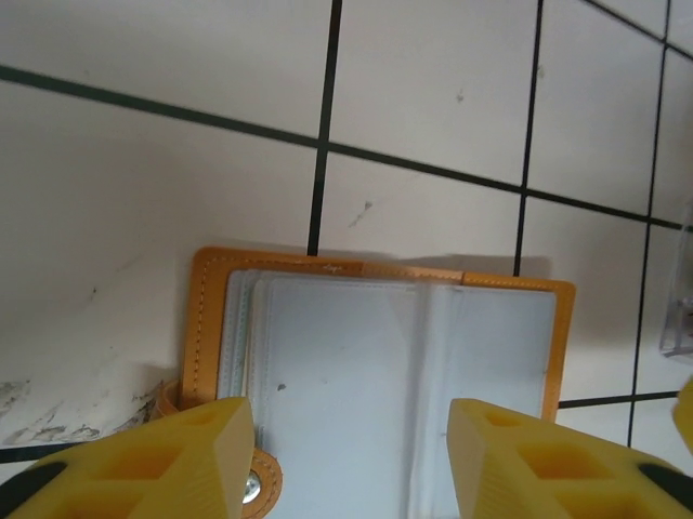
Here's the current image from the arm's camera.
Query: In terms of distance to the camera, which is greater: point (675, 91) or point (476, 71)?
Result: Point (675, 91) is farther.
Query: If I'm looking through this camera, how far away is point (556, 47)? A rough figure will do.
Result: It's roughly 8 inches from the lens.
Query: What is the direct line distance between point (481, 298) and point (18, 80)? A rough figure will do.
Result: The distance is about 7 inches.
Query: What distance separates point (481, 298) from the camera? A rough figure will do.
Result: It's roughly 7 inches from the lens.
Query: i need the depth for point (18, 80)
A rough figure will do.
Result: It's about 4 inches away.
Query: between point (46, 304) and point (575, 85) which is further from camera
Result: Point (575, 85) sits farther back.
